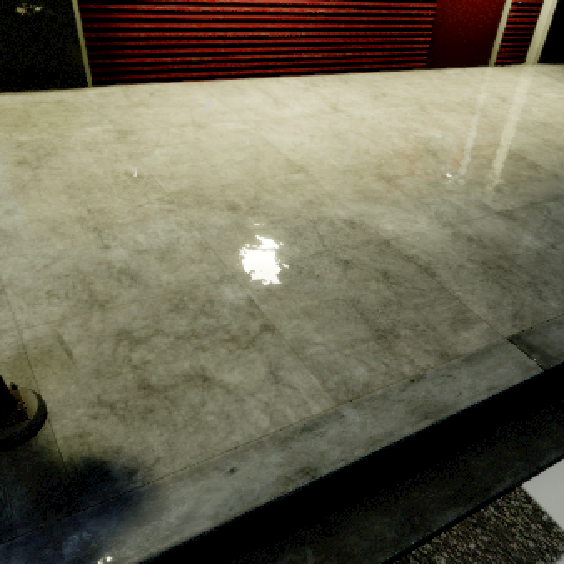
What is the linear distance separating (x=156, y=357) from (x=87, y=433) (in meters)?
0.56

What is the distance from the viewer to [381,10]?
757 cm

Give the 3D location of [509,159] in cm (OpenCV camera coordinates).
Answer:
(243, -128, 562)

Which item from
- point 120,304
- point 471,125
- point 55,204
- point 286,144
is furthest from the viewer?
point 471,125

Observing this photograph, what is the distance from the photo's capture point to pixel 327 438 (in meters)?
2.48

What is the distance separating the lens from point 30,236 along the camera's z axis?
384cm

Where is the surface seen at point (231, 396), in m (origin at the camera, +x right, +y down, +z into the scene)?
(-0.25, 0.59, 2.71)

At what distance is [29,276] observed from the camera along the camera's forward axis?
347 cm

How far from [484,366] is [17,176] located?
147 inches

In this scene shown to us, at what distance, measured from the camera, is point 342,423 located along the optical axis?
8.38 ft

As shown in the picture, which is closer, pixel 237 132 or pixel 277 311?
pixel 277 311

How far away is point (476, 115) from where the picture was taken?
21.9ft

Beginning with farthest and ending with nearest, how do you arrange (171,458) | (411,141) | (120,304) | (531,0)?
(531,0) > (411,141) > (120,304) > (171,458)

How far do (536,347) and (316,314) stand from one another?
1.37 metres

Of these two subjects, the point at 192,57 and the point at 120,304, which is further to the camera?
the point at 192,57

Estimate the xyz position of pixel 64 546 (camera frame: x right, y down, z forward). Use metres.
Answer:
(-0.82, 1.01, 2.02)

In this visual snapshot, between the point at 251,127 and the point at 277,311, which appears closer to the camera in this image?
the point at 277,311

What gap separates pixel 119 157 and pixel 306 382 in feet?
9.86

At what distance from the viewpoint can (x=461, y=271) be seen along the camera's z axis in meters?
3.80

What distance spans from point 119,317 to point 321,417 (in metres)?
1.34

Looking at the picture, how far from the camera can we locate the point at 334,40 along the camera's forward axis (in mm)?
7480

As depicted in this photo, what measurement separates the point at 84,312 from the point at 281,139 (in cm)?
304

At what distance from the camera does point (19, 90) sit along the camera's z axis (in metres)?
5.98
